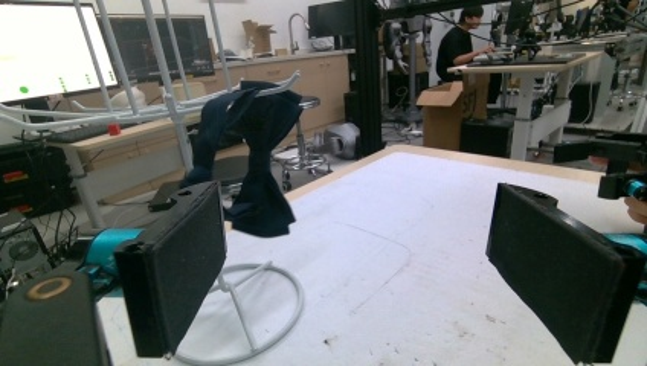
distant one of the spot at (582,130), the spot at (189,349): The spot at (582,130).
measured depth of the spot at (421,282): 0.3m.
Euclidean the spot at (582,130)–the spot at (322,31): 2.6m.
Euclidean the spot at (189,349)–the spot at (252,87): 0.2m.
camera range to the spot at (611,40): 1.5m.
